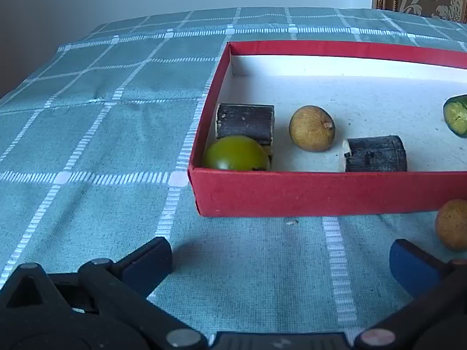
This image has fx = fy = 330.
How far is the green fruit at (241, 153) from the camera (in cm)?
16.8
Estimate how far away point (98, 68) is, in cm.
35.8
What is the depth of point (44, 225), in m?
0.161
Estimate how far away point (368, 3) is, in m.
0.791
